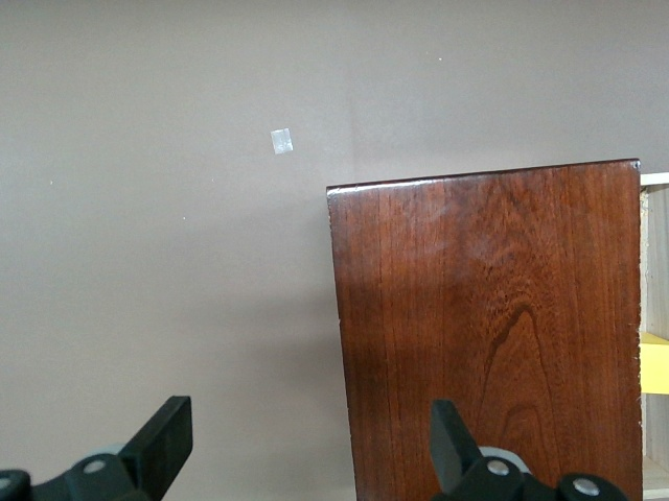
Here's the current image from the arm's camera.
Prompt: from the fingertips, is the yellow block seen at column 653, row 363 under 50 cm away
Yes or no?
Response: yes

